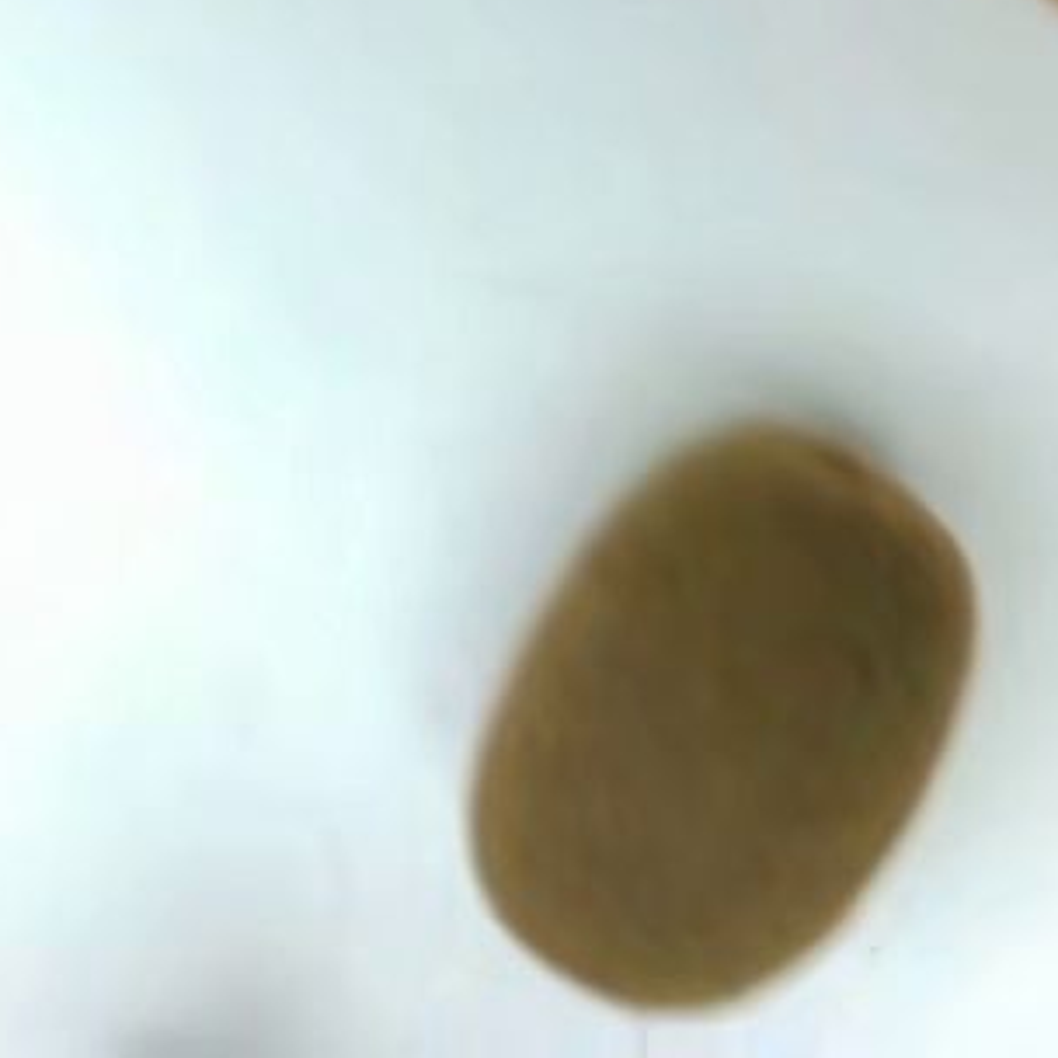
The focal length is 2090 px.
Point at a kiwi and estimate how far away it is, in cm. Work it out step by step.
Position in the image: (722, 711)
Edges: (562, 973), (878, 469)
Size in pixels = √((878 − 562)² + (973 − 469)²) = 595 px
True size ≈ 8.1 cm
Depth = focal length × true size / size in pixels = 2090 × 8.1 / 595 = 28.5 cm
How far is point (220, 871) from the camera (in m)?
0.318
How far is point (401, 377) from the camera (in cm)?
31.3
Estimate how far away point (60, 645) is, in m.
0.315
